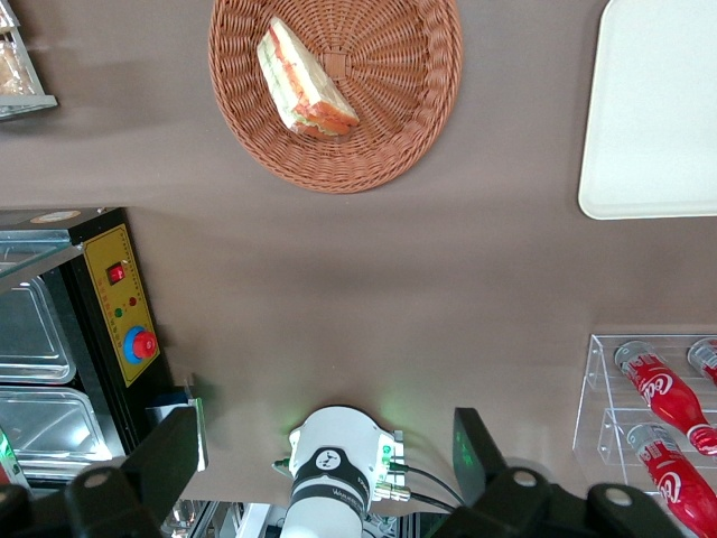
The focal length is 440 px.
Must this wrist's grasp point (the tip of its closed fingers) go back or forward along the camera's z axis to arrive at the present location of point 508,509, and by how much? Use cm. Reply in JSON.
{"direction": "back", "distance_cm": 7.0}

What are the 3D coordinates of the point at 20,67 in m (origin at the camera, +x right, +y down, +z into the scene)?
(-0.434, -0.264, 0.552)

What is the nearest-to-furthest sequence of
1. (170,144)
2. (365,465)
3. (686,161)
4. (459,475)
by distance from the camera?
(459,475) → (686,161) → (170,144) → (365,465)

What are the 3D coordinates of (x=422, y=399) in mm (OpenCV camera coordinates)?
(104, 211, 735)

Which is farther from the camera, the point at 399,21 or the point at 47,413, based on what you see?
the point at 47,413

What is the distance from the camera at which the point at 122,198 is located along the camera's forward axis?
2.136 feet

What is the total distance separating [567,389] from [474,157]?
0.403 metres

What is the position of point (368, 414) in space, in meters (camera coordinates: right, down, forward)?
(0.011, 0.244, 0.762)

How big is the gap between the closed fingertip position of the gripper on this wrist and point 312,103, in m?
0.369

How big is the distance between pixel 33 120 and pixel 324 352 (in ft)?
1.794

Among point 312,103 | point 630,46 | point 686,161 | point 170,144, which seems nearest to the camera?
point 312,103

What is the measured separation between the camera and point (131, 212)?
65.8cm

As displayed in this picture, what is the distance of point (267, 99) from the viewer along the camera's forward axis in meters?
0.561

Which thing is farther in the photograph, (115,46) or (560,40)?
(115,46)

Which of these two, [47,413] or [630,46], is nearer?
[630,46]

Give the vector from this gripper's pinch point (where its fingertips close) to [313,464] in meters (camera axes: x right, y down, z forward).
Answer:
(-0.060, 0.230, 0.482)

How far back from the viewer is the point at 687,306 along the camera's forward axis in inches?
24.23

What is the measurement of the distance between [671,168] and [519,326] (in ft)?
0.935

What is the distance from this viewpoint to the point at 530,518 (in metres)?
0.091

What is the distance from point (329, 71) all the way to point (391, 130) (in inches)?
4.12

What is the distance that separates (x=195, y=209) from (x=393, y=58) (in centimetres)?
35.0

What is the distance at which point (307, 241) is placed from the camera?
2.112 ft

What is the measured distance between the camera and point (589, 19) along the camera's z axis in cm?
49.3

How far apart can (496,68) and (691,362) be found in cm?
50.4

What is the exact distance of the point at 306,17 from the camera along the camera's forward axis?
51.7 cm

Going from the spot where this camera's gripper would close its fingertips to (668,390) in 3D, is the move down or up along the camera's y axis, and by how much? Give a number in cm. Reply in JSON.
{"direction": "down", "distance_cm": 9.3}

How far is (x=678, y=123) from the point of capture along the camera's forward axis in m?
0.523
